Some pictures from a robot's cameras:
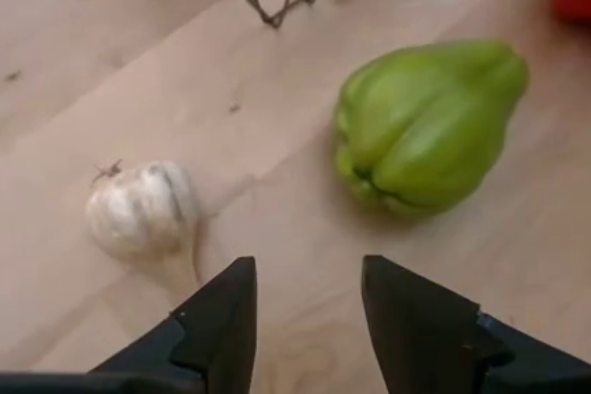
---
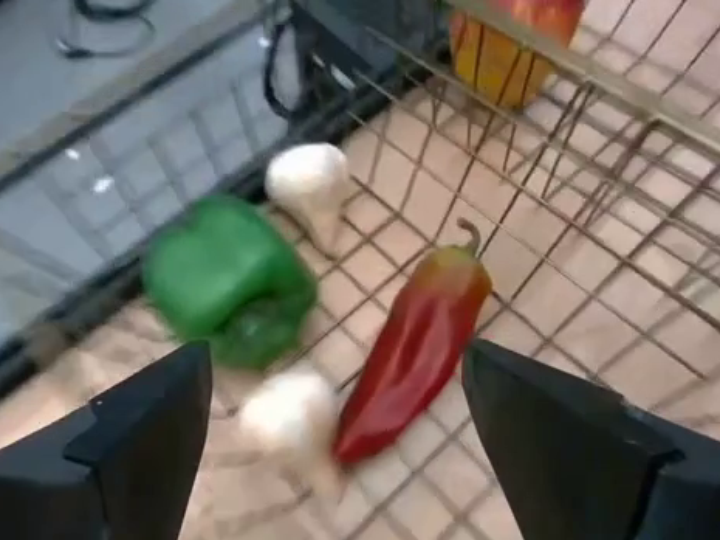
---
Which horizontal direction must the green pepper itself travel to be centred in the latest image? right
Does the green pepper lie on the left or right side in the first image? right
